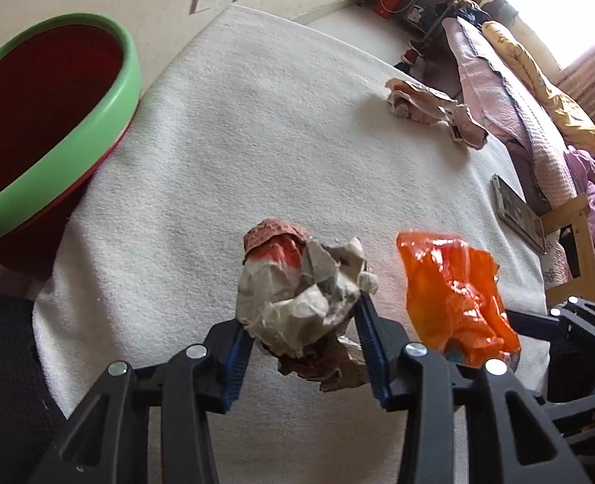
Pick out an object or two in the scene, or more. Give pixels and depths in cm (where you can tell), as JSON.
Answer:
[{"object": "white-covered table", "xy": [243, 136], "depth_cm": 18.6}, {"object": "wooden chair", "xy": [580, 234]}, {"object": "green-rimmed red bin", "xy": [32, 127]}, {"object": "crumpled paper ball", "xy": [301, 293], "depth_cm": 9.3}]

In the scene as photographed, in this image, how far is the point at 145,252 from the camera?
0.134 m

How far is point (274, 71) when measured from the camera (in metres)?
0.225

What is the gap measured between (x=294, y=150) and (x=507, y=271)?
276 millimetres

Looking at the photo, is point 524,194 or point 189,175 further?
point 524,194

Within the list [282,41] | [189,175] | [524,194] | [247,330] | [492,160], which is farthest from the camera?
[524,194]

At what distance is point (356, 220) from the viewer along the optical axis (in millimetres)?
196

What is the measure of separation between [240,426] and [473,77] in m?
0.989

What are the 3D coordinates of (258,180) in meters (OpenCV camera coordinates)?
(-0.026, -0.040, 0.179)

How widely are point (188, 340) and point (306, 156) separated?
15.0 centimetres

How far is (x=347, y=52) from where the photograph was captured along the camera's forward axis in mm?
292

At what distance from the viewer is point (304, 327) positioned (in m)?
0.087

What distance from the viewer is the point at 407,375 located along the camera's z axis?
0.072 meters

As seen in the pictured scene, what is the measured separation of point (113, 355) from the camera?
0.353ft

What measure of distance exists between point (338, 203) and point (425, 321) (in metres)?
0.101

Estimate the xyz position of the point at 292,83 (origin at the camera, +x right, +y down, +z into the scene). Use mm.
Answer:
(-6, -148, 228)

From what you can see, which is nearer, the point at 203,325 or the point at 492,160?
the point at 203,325

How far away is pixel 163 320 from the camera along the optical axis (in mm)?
127
